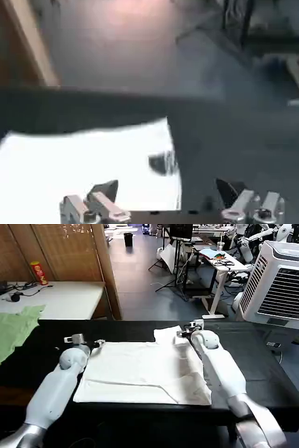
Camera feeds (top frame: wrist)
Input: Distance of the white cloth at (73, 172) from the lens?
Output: 9.9 inches
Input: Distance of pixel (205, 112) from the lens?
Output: 12.1 inches
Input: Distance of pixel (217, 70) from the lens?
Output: 76.1 inches
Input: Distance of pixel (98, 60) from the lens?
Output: 84.4 inches
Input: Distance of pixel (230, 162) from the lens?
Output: 9.9 inches
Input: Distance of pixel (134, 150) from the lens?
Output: 10.6 inches
